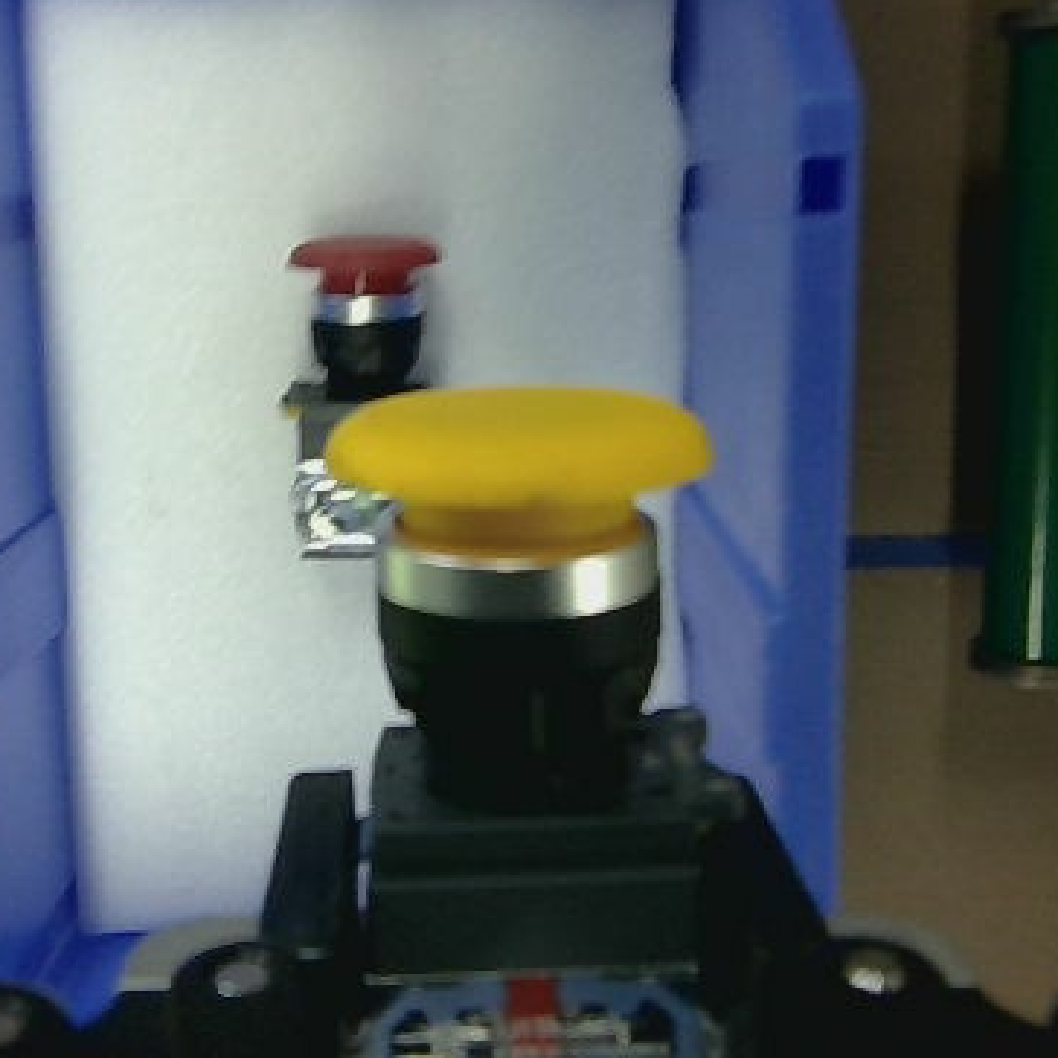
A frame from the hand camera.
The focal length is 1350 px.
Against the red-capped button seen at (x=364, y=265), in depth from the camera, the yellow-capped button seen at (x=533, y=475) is closer.
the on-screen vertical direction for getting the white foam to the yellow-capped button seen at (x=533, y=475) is down
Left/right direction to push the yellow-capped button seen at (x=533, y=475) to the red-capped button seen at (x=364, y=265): left.
